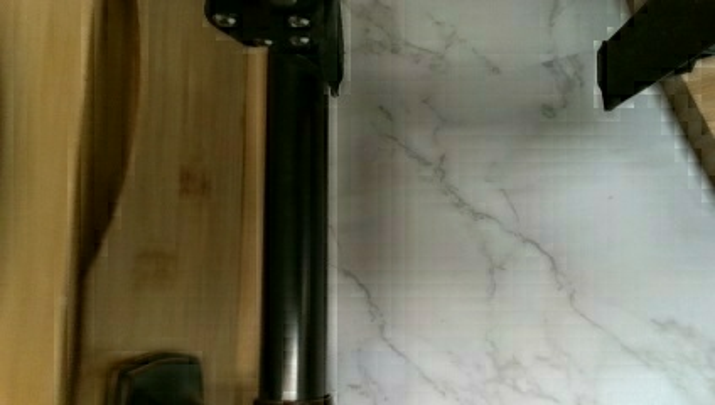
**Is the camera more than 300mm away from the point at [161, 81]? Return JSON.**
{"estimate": false}

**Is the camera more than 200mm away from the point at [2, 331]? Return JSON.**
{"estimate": false}

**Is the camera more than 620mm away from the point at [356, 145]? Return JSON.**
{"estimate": false}

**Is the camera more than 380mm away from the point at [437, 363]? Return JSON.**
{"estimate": false}

